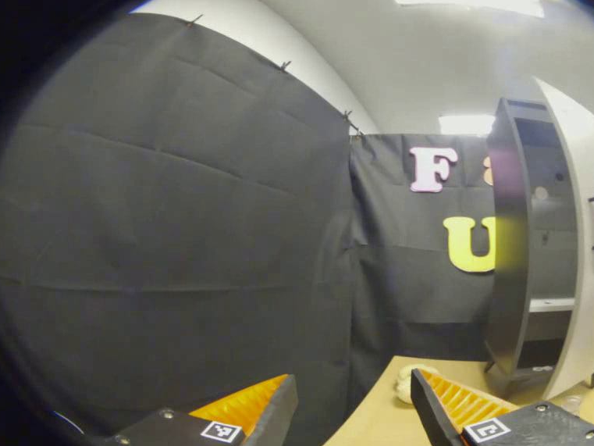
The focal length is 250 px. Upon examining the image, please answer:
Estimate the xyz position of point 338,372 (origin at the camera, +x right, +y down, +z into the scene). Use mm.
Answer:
(176, 890, 1091)

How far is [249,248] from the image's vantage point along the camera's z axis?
0.81 meters

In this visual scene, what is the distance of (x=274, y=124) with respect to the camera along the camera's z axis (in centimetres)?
94.6

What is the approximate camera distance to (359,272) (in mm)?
1314

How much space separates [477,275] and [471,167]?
74.3 centimetres

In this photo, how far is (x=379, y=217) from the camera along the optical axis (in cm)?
131.5

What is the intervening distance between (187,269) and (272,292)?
0.36 metres

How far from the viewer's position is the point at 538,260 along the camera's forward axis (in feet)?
1.93

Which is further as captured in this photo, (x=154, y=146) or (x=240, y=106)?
(x=240, y=106)

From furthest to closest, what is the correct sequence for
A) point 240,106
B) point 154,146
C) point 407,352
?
point 407,352, point 240,106, point 154,146

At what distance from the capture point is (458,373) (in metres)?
0.67

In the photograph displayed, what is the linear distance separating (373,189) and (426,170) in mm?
362

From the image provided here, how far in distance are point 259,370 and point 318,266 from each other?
57.4 cm

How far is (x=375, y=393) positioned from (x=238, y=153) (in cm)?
101.8

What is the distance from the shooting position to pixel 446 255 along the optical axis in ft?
3.74

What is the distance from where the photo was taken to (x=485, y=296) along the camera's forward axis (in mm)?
968

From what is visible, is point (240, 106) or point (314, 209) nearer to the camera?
point (240, 106)

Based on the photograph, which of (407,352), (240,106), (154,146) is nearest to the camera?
(154,146)

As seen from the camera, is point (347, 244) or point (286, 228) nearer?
point (286, 228)

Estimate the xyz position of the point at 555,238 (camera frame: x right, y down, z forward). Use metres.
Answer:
(0.953, 0.035, 0.558)

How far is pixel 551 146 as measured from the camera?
1.795 ft

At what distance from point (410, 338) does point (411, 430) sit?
2.657 ft

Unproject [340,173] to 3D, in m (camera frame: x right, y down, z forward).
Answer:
(0.232, -0.317, 1.348)
